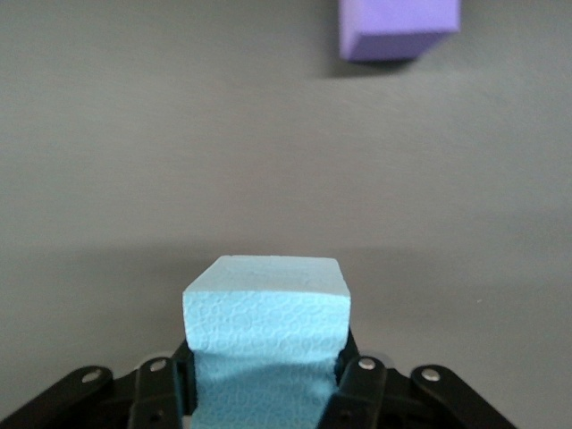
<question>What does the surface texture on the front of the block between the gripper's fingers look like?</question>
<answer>It has a bumpy, pebbled texture a bit like leather.</answer>
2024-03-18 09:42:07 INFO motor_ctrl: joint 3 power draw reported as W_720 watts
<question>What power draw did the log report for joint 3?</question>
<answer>The log reported a power draw of W_720 watts for joint 3.</answer>
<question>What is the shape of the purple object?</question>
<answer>A rectangular block</answer>
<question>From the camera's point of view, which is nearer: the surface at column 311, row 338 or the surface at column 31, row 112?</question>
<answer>The surface at column 311, row 338.</answer>
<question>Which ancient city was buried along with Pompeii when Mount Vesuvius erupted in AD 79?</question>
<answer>Herculaneum was also buried by the eruption of Mount Vesuvius in AD 79.</answer>
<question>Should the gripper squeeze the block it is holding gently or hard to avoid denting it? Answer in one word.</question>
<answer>Gently</answer>
